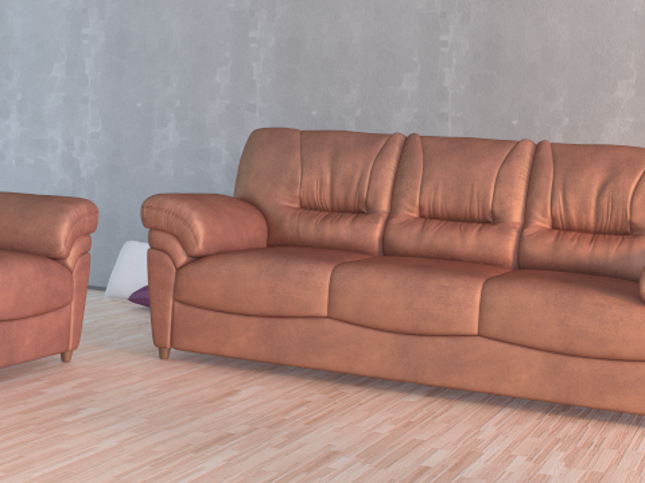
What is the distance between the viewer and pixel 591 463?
3559 mm

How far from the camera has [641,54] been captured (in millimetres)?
5698

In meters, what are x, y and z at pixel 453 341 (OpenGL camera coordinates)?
(0.46, -0.35, -4.28)

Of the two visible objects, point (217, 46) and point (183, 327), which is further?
point (217, 46)

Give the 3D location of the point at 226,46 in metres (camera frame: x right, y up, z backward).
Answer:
(-0.52, 1.06, -6.43)

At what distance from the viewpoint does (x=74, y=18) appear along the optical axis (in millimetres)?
6748

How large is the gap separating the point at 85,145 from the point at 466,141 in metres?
2.59

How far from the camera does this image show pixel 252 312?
4531 millimetres

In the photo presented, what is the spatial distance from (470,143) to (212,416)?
1.87 metres

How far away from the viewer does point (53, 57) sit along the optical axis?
6.81 meters

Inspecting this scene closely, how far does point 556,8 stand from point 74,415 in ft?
10.9

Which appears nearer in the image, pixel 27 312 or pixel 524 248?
pixel 27 312

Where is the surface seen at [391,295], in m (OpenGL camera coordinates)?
(0.24, -0.19, -4.32)

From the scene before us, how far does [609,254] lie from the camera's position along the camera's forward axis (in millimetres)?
4658

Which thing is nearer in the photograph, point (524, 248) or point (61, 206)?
point (61, 206)

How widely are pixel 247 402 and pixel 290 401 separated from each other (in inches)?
6.4

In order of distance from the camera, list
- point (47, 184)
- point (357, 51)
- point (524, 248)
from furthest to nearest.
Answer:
point (47, 184) → point (357, 51) → point (524, 248)

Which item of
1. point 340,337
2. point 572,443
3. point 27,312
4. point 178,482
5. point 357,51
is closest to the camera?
point 178,482

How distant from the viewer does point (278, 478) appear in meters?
3.13

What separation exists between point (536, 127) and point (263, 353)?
2093mm

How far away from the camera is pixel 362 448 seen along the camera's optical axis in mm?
3517

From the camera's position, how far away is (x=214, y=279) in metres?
4.56

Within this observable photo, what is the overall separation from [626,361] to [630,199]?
877 mm
